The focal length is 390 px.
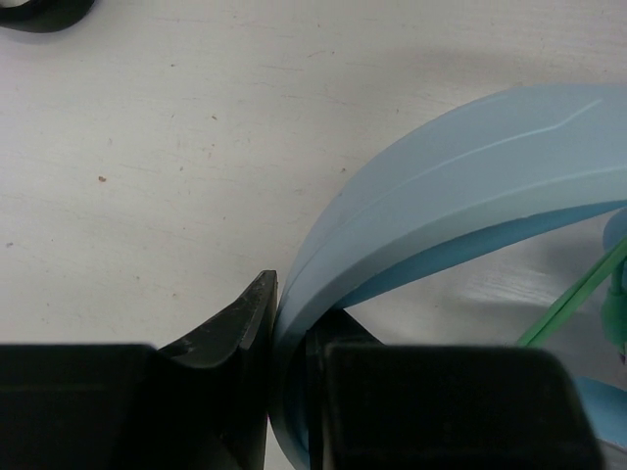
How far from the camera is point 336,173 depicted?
0.784 ft

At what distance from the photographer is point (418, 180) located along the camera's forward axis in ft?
0.268

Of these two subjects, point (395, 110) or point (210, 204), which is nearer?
point (395, 110)

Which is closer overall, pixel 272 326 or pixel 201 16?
pixel 272 326

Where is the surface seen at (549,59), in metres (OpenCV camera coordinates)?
(0.127, -0.094, 0.198)

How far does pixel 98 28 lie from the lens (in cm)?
27.5

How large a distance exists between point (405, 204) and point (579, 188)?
0.031 m

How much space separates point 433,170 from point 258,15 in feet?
0.691

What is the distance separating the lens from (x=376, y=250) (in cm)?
8.0

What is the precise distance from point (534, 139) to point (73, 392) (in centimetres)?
8.3

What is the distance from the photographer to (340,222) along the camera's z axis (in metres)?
0.091

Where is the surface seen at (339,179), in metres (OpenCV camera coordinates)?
(0.021, -0.037, 0.239)

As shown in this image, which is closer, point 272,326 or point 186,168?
point 272,326

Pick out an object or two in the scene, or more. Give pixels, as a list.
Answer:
- green cable strand (574, 299)

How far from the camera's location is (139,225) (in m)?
0.288

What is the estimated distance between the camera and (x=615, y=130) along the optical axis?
70 mm

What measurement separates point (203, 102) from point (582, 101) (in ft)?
0.754

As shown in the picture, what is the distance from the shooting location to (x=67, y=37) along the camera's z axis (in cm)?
28.4
